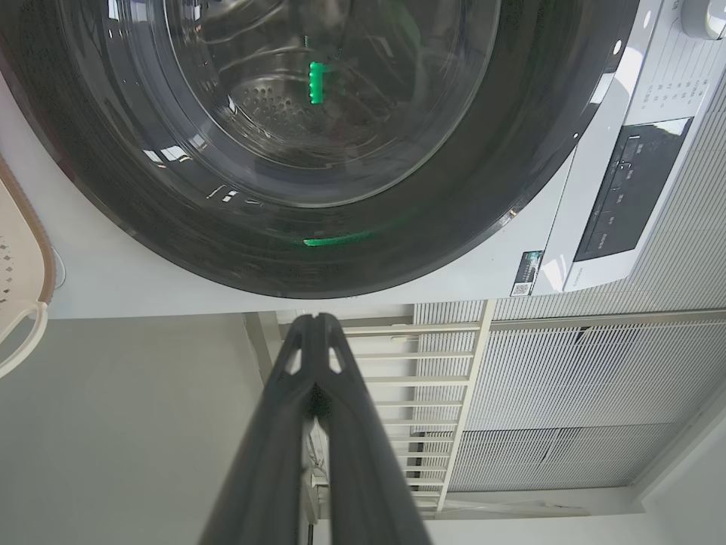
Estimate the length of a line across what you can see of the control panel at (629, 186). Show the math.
Real size ≈ 18.3 cm
Opposite edges: (599, 257), (658, 123)
Apparent size = sqrt((658 - 599)^2 + (257 - 123)^2) = 146 px
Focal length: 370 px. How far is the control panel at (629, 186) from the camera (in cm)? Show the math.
Distance from the camera = focal length * real size / apparent size = 370 * 18.3 / 146 = 46.4 cm
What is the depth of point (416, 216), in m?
0.395
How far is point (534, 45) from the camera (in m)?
0.293
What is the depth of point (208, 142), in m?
0.403
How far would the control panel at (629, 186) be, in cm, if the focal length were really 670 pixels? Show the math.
Distance from the camera = focal length * real size / apparent size = 670 * 18.3 / 146 = 84.0 cm
